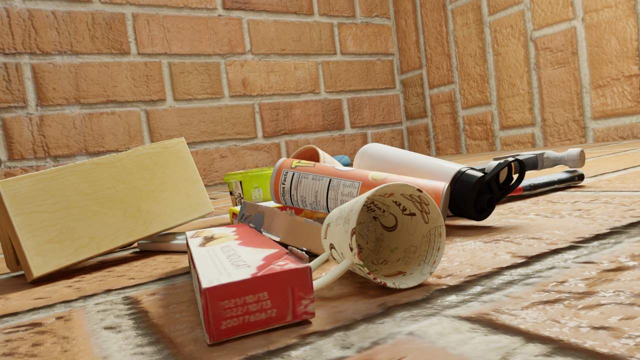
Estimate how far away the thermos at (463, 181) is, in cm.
63.2
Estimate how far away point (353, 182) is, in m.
0.53
